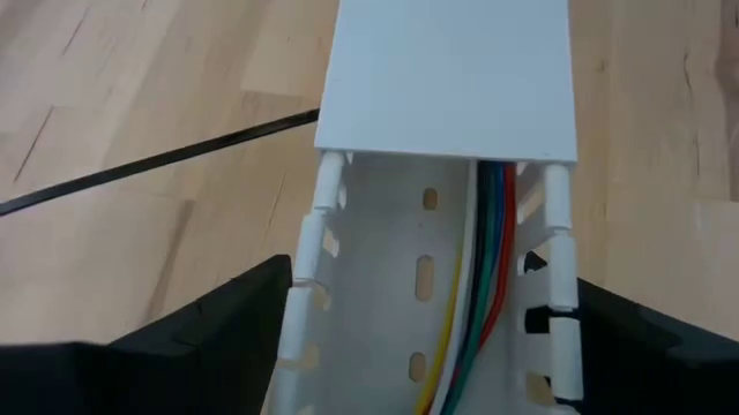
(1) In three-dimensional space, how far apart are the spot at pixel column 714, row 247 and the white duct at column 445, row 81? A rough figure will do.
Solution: Estimated: 10 cm.
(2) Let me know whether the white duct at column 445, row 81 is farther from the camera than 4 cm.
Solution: Yes.
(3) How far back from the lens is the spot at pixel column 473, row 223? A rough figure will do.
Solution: Depth: 12 cm.
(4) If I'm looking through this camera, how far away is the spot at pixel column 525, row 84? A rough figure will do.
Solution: Around 10 cm.
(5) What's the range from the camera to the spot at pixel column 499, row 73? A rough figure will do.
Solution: Estimated at 10 cm.
